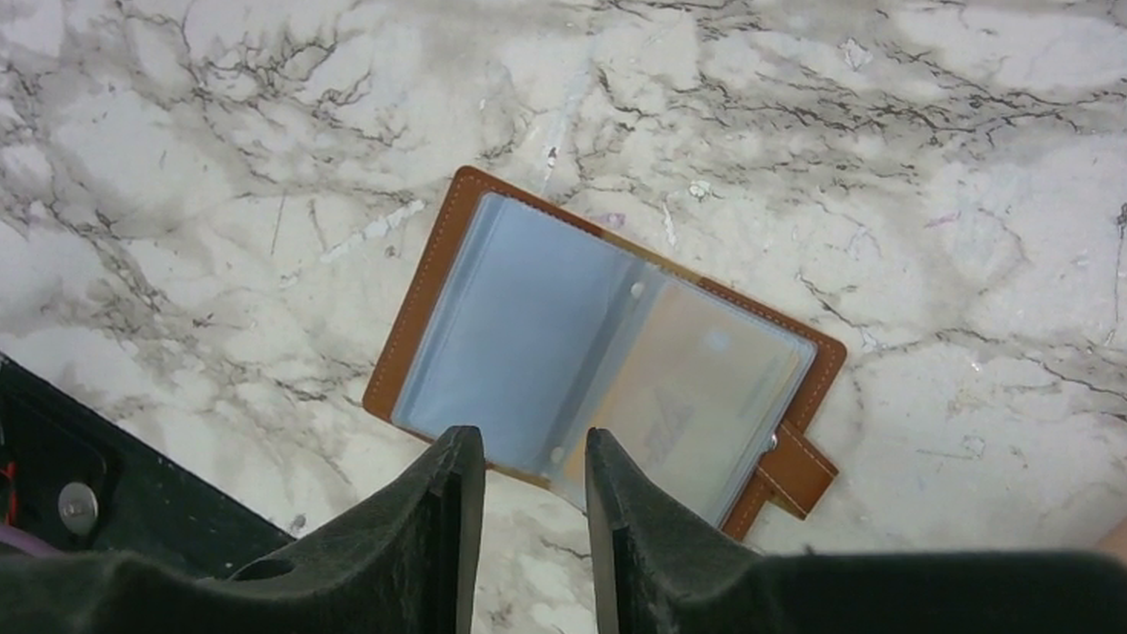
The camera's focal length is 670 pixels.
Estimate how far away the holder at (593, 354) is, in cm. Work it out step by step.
True size ≈ 16.6 cm
Edges: (411, 287), (833, 471)
Size in the image = √((833 - 411)² + (471 - 287)²) = 460 px
Distance from the camera = focal length · true size / size in the image = 670 · 16.6 / 460 = 24.2 cm
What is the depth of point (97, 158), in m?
0.36
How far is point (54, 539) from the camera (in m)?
0.37
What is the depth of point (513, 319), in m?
0.25
